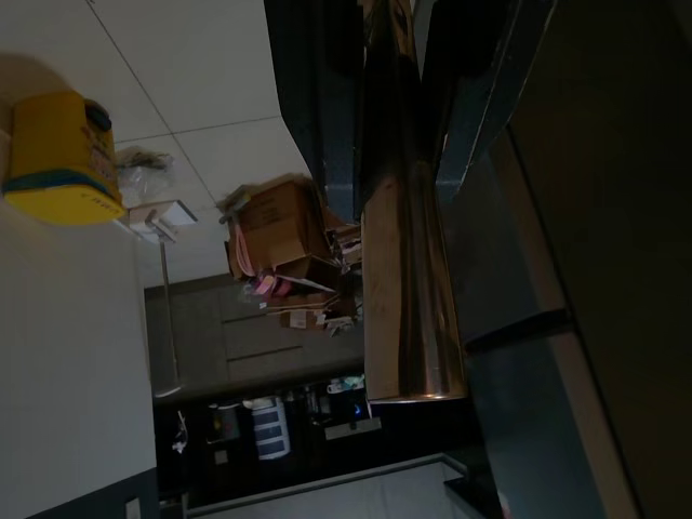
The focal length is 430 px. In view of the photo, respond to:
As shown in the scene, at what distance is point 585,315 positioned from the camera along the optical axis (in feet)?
2.16

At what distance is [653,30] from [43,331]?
1.43m

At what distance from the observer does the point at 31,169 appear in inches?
35.03

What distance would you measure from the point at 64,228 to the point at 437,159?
125.6 cm

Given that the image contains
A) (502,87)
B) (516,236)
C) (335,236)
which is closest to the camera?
(502,87)

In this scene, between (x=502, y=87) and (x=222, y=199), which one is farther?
(x=222, y=199)

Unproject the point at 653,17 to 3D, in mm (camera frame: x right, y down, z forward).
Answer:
(614, -496, 843)

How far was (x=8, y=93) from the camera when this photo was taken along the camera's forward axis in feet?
3.00

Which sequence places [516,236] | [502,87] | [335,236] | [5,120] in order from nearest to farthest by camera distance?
[502,87] < [516,236] < [5,120] < [335,236]

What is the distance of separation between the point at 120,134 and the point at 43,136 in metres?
0.22

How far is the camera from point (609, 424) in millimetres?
612

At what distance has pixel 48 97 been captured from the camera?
933 mm

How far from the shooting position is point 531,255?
0.69m

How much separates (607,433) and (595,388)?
6.3 centimetres

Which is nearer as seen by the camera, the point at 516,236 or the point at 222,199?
the point at 516,236

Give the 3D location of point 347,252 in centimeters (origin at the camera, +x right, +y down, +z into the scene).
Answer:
(0.3, -4.5, 143.7)

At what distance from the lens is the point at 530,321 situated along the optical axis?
717 millimetres

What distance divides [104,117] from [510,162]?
0.93 m

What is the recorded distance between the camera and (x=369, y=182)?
0.262 feet

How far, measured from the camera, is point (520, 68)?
0.07 m

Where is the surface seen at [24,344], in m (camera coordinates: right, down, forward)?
(-0.666, 0.162, 0.866)

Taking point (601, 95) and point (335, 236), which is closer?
point (601, 95)

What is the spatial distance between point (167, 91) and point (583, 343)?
1.02 metres
